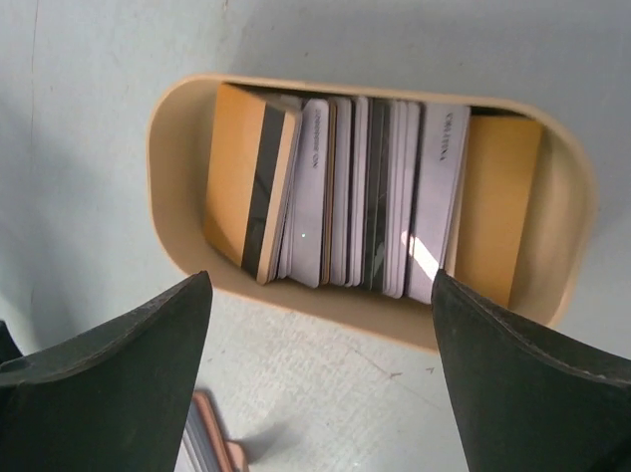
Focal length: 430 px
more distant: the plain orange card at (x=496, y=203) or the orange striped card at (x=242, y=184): orange striped card
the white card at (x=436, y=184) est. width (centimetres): 1.6
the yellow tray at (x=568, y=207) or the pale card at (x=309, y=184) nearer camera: yellow tray
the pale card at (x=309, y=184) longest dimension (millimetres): 84
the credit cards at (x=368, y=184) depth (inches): 7.2
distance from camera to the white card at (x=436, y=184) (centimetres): 17.3
